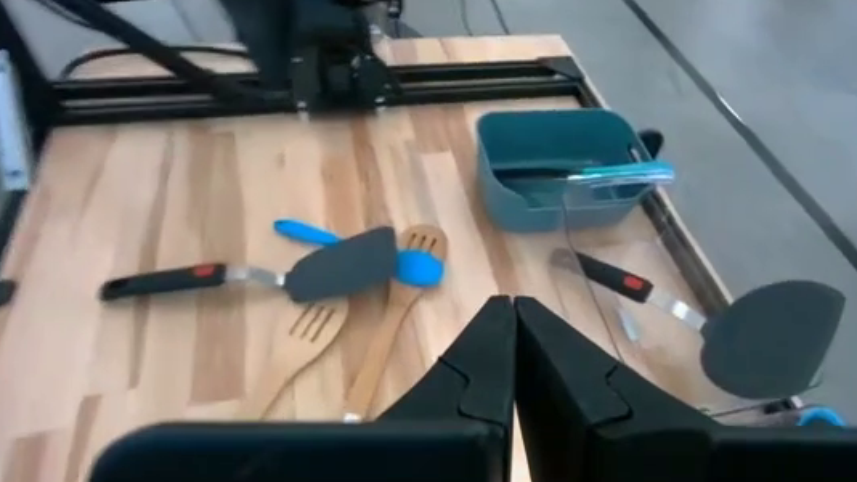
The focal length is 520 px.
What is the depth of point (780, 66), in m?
2.726
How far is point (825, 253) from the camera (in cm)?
187.4
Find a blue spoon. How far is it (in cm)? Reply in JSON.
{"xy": [419, 267], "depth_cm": 56.7}
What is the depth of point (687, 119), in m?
2.325
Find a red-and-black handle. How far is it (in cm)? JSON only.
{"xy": [204, 275], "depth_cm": 51.4}
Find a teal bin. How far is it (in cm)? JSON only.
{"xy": [536, 138], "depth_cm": 67.3}
